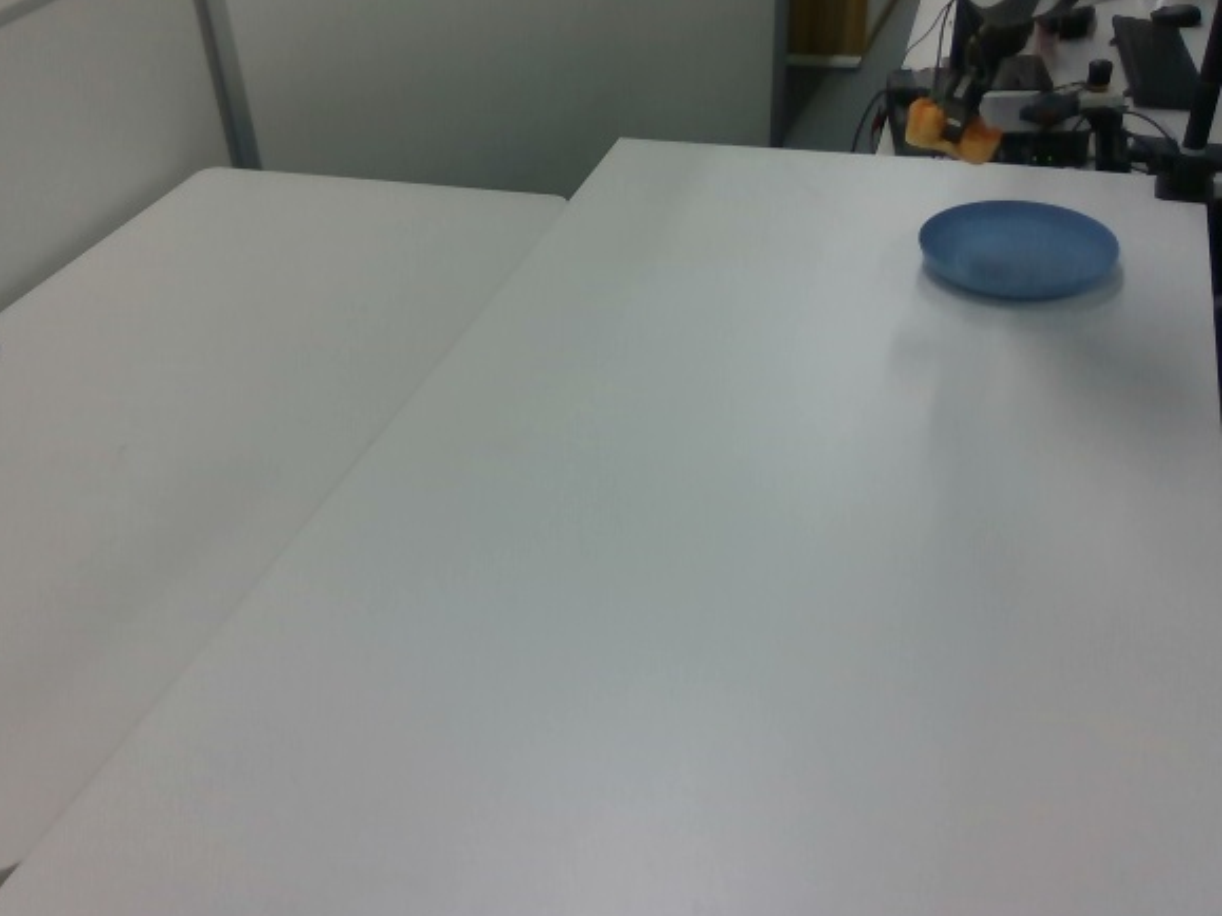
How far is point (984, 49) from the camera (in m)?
1.342
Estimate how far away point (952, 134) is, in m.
1.452
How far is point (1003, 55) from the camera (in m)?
1.345
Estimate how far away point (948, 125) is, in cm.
144.7
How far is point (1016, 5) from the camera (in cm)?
115.3
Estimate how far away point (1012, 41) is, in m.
1.332
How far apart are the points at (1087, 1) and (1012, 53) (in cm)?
16.4
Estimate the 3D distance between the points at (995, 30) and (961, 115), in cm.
9.8
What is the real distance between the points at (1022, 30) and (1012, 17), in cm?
18.0
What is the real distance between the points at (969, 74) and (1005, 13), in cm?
20.5
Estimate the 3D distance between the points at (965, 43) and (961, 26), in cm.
1.8
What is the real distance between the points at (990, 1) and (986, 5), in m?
0.007
